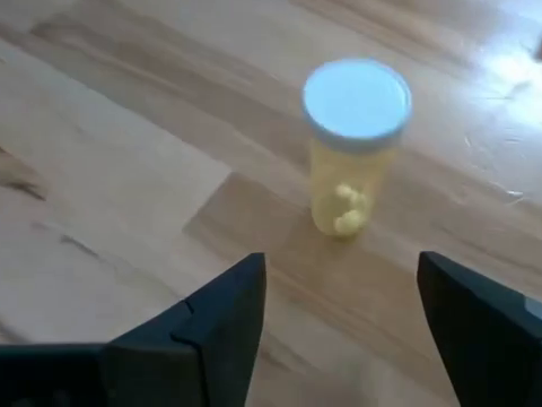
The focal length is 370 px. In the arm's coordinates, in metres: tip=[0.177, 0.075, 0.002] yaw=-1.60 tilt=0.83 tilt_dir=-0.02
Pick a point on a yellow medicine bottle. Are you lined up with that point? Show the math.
Yellow medicine bottle: pixel (357, 95)
Going straight down, the gripper lands at: (344, 285)
Error right in the image ≈ 0.001 m
Error up in the image ≈ 0.029 m
Image right, in the arm's axes = (cos(yaw), sin(yaw)) = (cos(-1.60), sin(-1.60)) = (-0.029, -1.000)
Image up, in the arm's axes = (-sin(yaw), cos(yaw)) = (1.000, -0.029)
Move = error right × image right + error up × image up = 0.001 × (-0.029, -1.000) + 0.029 × (1.000, -0.029) = (0.029, -0.002) m
Goal = tip + move = (0.177, 0.075) + (0.029, -0.002) = (0.206, 0.073) m
Distance to move = √(0.029² + (-0.002)²) = 0.029 m
Lined up (within 0.02 m)? 0.029 ≥ 0.02, so no
